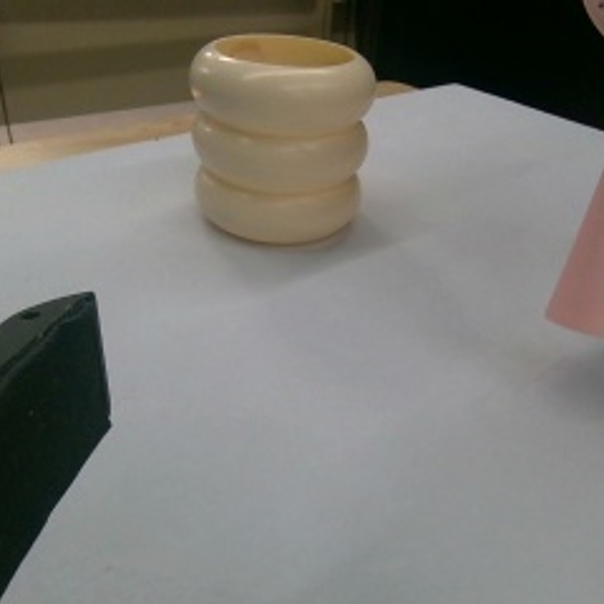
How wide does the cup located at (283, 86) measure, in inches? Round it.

About 4 inches

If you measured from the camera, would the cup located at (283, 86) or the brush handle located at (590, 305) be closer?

The brush handle

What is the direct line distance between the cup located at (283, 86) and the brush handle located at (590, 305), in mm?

About 173 millimeters

